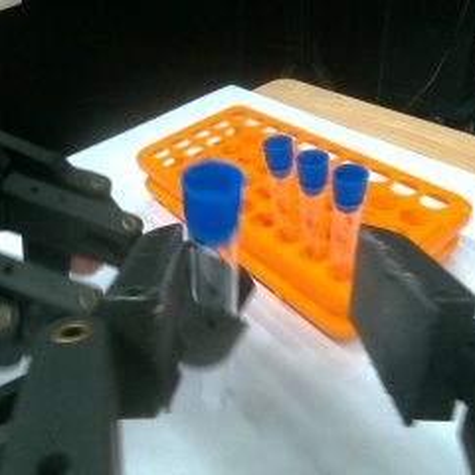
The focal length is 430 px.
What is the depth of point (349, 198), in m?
0.20
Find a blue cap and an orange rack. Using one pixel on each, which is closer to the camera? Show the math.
Blue cap: at (210, 179), depth ≈ 10.9 cm
Orange rack: at (410, 206), depth ≈ 27.6 cm
Compare the depths: 10.9 < 27.6
Answer: blue cap
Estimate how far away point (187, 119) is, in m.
0.52
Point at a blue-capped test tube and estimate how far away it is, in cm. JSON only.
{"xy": [351, 173], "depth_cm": 19.7}
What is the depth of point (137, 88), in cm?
114.8
